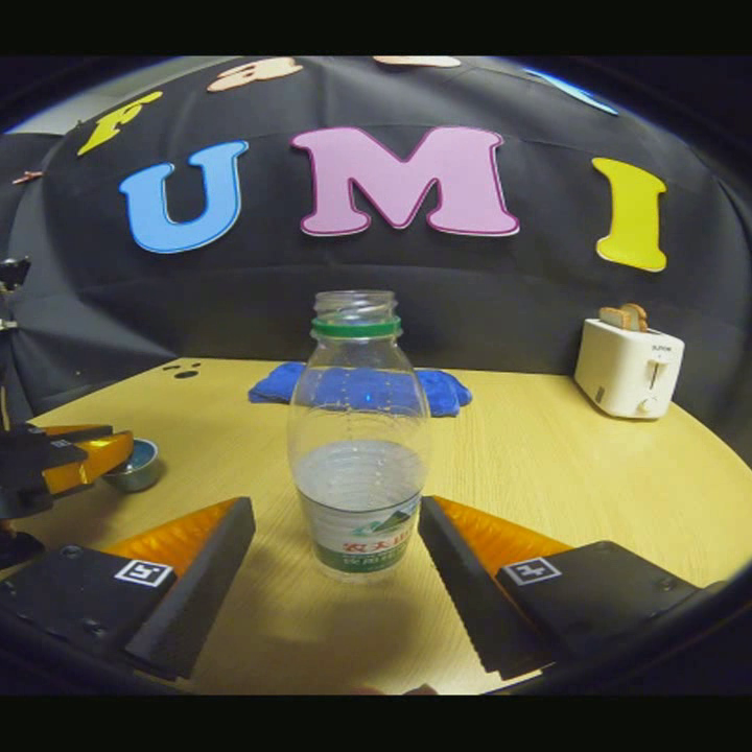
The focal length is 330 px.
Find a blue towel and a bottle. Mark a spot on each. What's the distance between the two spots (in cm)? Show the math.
Blue towel: at (350, 384), depth ≈ 13.1 cm
Bottle: at (359, 442), depth ≈ 13.7 cm
Difference in the image plane ≈ 2.8 cm
Depth difference = 13.7 − 13.1 = 0.6 cm
Distance = √(difference in the image plane² + depth difference²) = √(2.8² + 0.6²) = 2.9 cm
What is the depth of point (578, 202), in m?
0.379
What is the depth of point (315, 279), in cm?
59.7
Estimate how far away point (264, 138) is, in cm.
44.2
